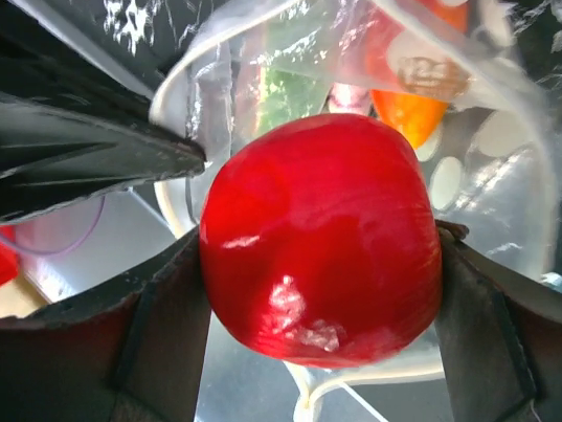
Query: Is the width of the red fruit near 321,253 above 6.3 inches? Answer yes or no.
Result: No.
Query: Along the viewing direction, how far away is the red fruit near 321,253 (inches)?
Result: About 4 inches.
